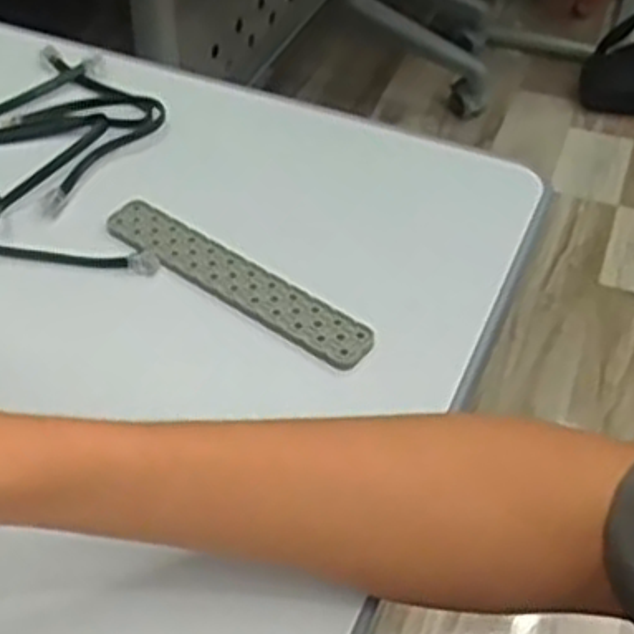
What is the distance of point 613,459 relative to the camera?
37.3 cm

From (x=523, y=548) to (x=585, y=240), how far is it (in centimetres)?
116.7

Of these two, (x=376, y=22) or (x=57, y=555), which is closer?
(x=57, y=555)

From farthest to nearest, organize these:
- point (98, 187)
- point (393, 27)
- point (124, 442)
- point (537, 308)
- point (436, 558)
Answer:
point (393, 27) > point (537, 308) > point (98, 187) > point (436, 558) > point (124, 442)

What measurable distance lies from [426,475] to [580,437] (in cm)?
6.5

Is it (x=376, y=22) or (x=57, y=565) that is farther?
(x=376, y=22)

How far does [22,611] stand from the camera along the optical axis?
1.193ft

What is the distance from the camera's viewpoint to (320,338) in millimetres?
460

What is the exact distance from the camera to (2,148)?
0.542m

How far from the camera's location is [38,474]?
0.307 metres

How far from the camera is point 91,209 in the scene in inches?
20.43

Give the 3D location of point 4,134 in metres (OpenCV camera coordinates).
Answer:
(-0.174, -0.101, 0.551)

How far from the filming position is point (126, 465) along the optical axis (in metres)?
0.318

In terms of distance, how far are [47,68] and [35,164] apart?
96mm

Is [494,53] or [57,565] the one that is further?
[494,53]

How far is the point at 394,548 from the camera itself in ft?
1.152

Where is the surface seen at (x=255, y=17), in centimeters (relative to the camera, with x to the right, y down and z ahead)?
(-8.1, -39.7, 133.2)

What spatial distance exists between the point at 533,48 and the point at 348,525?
1488 mm

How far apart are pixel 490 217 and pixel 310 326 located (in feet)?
0.552

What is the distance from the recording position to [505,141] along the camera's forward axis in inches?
64.35

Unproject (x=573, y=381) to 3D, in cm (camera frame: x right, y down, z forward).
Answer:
(30.7, 7.7, 125.5)

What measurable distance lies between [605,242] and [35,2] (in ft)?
2.877

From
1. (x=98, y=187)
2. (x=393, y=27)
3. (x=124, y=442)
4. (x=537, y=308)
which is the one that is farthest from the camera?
(x=393, y=27)
